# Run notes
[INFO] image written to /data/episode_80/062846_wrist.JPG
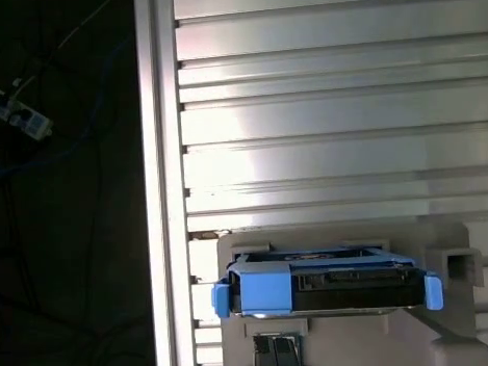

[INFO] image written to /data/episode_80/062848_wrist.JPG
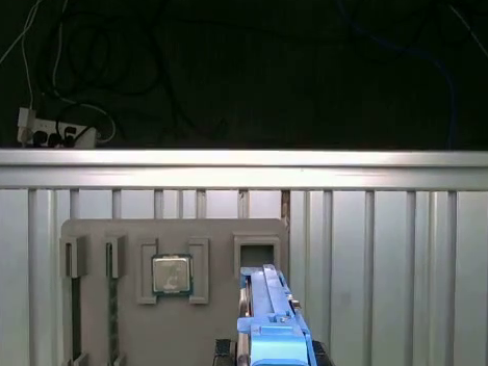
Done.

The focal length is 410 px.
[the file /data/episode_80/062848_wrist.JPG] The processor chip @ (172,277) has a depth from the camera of 36.5 cm.
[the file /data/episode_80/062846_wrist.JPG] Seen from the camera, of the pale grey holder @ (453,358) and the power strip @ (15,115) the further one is the power strip.
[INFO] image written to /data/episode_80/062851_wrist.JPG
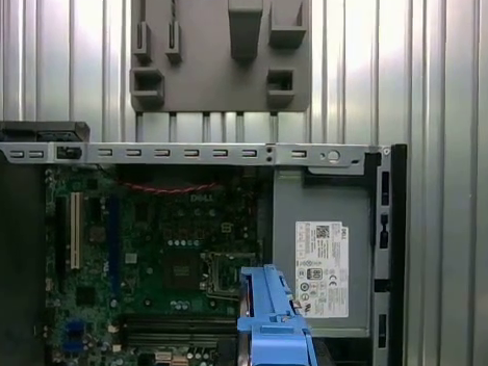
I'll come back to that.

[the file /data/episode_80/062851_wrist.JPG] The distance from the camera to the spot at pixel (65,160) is 31.5 cm.
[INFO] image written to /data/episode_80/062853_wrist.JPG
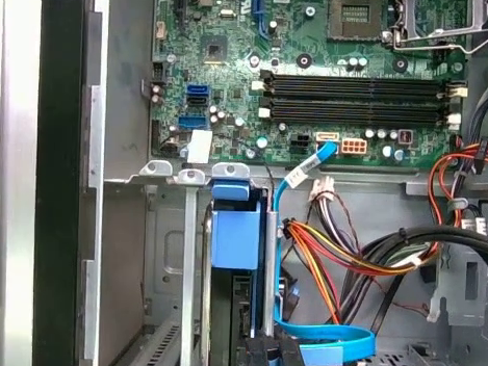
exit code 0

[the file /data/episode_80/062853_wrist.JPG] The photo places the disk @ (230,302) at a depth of 19.0 cm.
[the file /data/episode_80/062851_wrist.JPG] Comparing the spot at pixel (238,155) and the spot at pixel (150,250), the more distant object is the spot at pixel (150,250).
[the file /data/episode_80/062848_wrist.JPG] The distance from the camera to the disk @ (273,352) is 12.1 cm.
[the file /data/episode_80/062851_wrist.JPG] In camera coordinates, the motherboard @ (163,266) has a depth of 46.6 cm.
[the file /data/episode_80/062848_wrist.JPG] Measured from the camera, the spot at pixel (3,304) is 38.4 cm away.
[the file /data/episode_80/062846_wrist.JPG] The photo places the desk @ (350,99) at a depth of 37.3 cm.
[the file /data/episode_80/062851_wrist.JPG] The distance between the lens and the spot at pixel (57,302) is 46.6 cm.
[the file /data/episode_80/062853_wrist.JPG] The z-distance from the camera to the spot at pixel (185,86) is 32.8 cm.
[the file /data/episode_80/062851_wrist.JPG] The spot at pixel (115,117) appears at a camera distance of 48.6 cm.
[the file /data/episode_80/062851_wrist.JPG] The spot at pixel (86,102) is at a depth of 48.7 cm.
